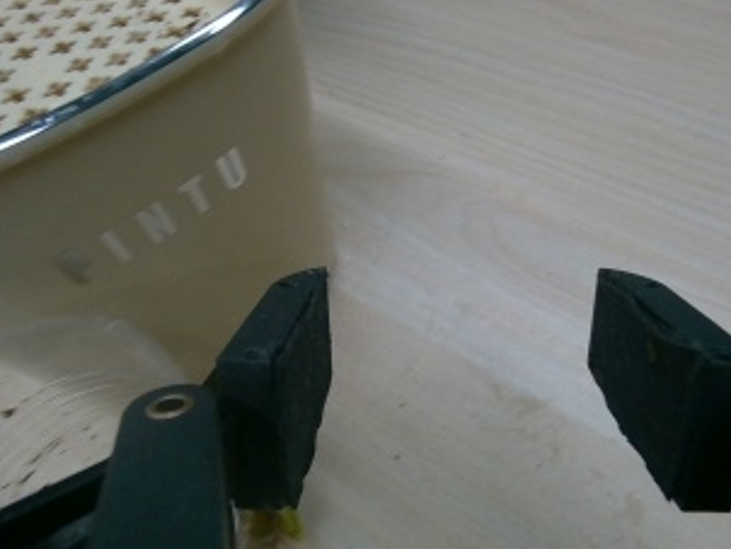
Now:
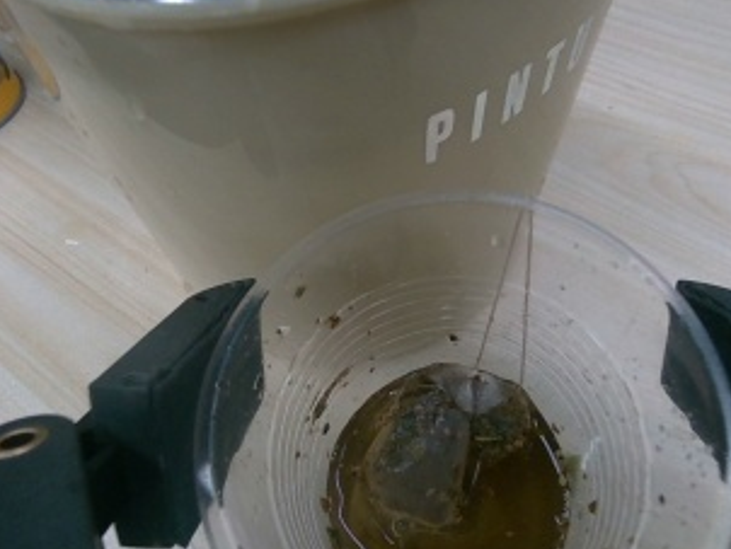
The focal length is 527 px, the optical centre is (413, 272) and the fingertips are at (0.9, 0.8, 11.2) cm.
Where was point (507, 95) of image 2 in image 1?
[144, 226]
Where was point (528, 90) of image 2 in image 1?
[174, 217]
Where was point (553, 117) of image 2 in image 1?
[244, 220]
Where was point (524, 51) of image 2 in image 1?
[137, 197]
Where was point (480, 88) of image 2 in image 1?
[98, 231]
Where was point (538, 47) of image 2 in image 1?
[156, 191]
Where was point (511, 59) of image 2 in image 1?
[125, 205]
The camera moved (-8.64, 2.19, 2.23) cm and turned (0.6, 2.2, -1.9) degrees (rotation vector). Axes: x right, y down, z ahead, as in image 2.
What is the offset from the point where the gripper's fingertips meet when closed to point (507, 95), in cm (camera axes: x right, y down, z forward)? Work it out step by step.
In image 1: (144, 226)
Lens distortion: small
Corrected for the turn = (144, 226) rotated by (-0.6, -2.2, 1.9) degrees = (120, 221)
Shift in x = 120 - 507 = -387 px
Pixels from centre = 120 - 413 = -293 px
Depth = (focal length × move right - pixels from centre × move ahead) / shift = (527 × (-8.64) - (-293) × 2.23) / (-387) = (-4553.28 - (-653.39)) / (-387) = -3899.89 / (-387) = 10.1 cm
Right of the camera = (x - centre x) × depth / focal length = (507 - 413) × 10.1 / 527 = 1.8 cm
Down from the camera = (y - centre y) × depth / focal length = (95 - 272) × 10.1 / 527 = -3.4 cm
Offset = (right, down, depth) - fingertips = (1.8, -3.4, 10.1) - (0.9, 0.8, 11.2) = (0.9, -4.2, -1.1) cm
Would closing now pinch that exact spot? no
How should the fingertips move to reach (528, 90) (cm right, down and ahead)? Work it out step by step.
In image 1: (174, 217)
Lens distortion: small
Corrected for the turn = (174, 217) rotated by (-0.6, -2.2, 1.9) degrees = (151, 213)
Shift in x = 151 - 528 = -377 px
Pixels from centre = 151 - 413 = -262 px
Depth = (focal length × move right - pixels from centre × move ahead) / shift = (527 × (-8.64) - (-262) × 2.23) / (-377) = (-4553.28 - (-584.26)) / (-377) = -3969.02 / (-377) = 10.5 cm
Right of the camera = (x - centre x) × depth / focal length = (528 - 413) × 10.5 / 527 = 2.3 cm
Down from the camera = (y - centre y) × depth / focal length = (90 - 272) × 10.5 / 527 = -3.6 cm
Offset = (right, down, depth) - fingertips = (2.3, -3.6, 10.5) - (0.9, 0.8, 11.2) = (1.4, -4.4, -0.7) cm
Would closing now pinch that exact spot? no
